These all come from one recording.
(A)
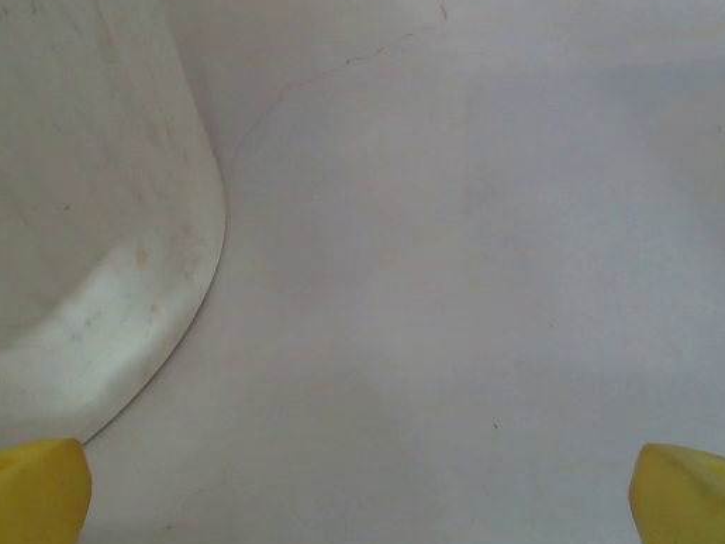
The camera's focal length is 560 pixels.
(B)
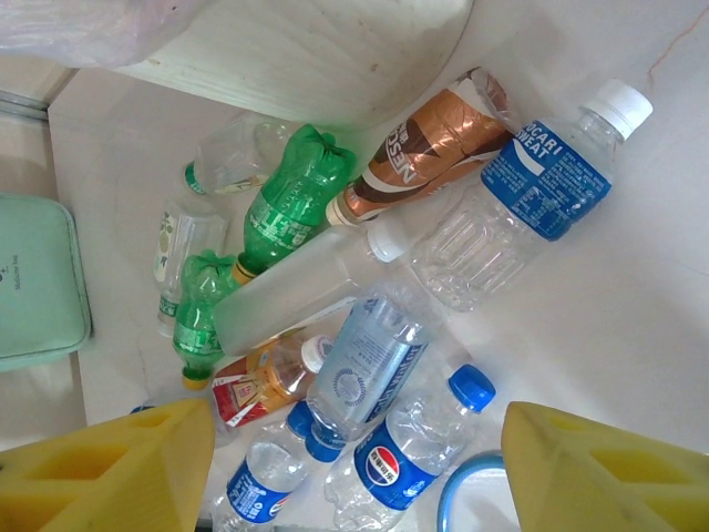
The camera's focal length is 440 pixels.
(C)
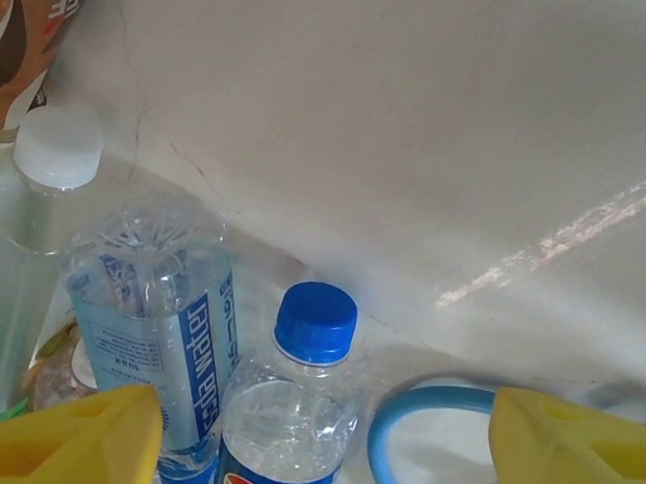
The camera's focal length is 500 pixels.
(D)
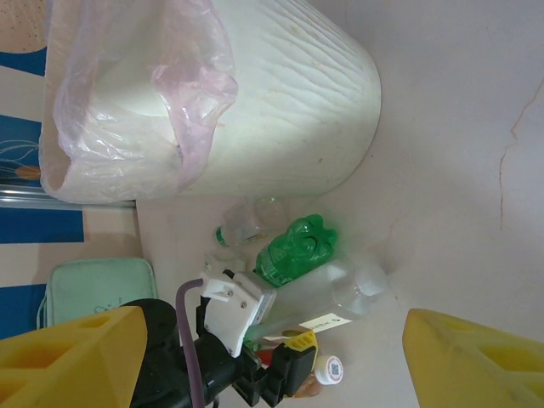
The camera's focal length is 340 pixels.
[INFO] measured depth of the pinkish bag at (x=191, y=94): 205 mm.
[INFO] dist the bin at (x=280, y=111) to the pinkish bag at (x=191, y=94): 96 mm.
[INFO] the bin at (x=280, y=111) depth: 281 mm.
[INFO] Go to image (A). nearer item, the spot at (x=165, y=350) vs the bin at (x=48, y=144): The bin at (x=48, y=144).
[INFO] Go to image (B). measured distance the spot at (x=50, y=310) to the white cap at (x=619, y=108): 740 mm.
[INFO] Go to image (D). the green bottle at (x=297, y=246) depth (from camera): 403 mm.
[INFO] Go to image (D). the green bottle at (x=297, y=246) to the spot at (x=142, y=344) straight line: 319 mm.
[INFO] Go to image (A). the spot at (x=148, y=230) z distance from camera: 164 mm.
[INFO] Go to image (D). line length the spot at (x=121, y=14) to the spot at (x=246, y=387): 330 mm.
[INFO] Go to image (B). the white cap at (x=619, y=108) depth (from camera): 234 mm.
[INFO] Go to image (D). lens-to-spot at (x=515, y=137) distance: 282 mm.
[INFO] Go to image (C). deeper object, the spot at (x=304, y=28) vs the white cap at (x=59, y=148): The white cap at (x=59, y=148).
